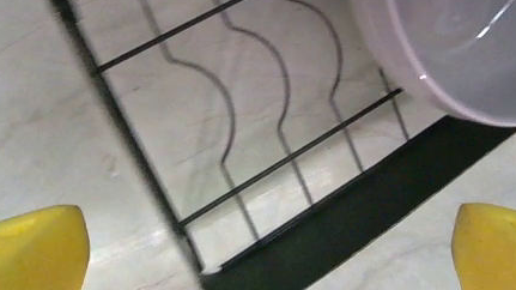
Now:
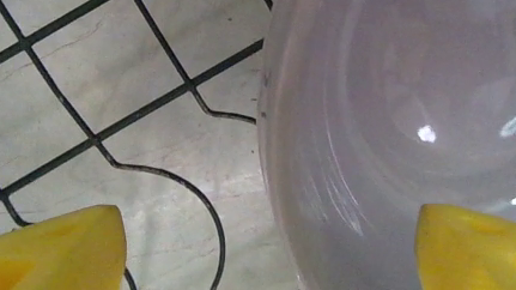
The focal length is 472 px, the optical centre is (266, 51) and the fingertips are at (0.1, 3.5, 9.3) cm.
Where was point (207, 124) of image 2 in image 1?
[286, 7]
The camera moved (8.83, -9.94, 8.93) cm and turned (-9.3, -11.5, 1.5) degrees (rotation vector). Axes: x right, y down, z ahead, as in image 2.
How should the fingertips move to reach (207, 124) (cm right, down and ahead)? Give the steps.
In image 1: (286, 7)
Lens distortion: small
Corrected for the turn = (286, 7) rotated by (9.3, 11.5, -1.5) degrees = (383, -77)
Disparity in y = -77 − 124 = -201 px
Pixels from centre = -77 − 51 = -128 px
Depth = (focal length × move down − pixels from centre × move ahead) ÷ disparity = (472 × (-9.94) − (-128) × 8.93) ÷ (-201) = (-4691.68 − (-1143.04)) ÷ (-201) = -3548.64 ÷ (-201) = 17.7 cm
Right of the camera = (x − centre x) × depth ÷ focal length = (207 − 266) × 17.7 ÷ 472 = -2.2 cm
Down from the camera = (y − centre y) × depth ÷ focal length = (124 − 51) × 17.7 ÷ 472 = 2.7 cm
Offset = (right, down, depth) − fingertips = (-2.2, 2.7, 17.7) − (0.1, 3.5, 9.3) = (-2.3, -0.8, 8.4) cm
Would the fingertips close on that exact spot? no
